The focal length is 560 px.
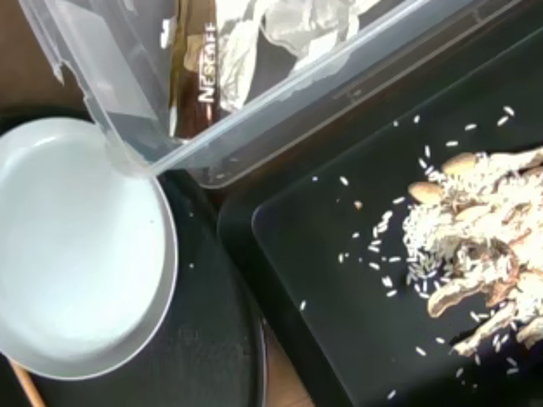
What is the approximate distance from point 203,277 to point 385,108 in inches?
6.39

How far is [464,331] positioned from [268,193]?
0.148m

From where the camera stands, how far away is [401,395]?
13.85 inches

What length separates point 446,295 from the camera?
34.3cm

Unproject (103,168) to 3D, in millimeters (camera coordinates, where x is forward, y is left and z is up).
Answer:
(400, 121, 25)

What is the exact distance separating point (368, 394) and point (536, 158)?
17.5 cm

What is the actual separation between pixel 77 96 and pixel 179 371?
0.701 feet

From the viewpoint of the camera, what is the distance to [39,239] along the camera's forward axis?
416 millimetres

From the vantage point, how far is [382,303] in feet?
1.161

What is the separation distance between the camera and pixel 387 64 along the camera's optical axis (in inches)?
13.76

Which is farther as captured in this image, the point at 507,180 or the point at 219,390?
the point at 219,390

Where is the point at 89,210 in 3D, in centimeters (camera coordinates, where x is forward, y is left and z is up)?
(40.4, 13.3, -0.5)

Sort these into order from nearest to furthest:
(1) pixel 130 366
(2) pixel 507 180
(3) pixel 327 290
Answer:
(2) pixel 507 180 < (3) pixel 327 290 < (1) pixel 130 366

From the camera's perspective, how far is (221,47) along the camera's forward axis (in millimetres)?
346

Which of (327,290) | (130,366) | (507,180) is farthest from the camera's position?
(130,366)

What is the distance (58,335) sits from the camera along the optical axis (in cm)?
41.2

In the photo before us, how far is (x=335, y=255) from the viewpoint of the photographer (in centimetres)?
36.2

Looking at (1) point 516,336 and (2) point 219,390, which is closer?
(1) point 516,336

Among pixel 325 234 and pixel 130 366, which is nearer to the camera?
pixel 325 234

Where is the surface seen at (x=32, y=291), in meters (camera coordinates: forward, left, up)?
(0.418, 0.183, -0.067)

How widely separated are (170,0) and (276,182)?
14.6 cm

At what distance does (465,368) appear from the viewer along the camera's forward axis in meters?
0.341

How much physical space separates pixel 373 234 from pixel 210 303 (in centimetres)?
11.9
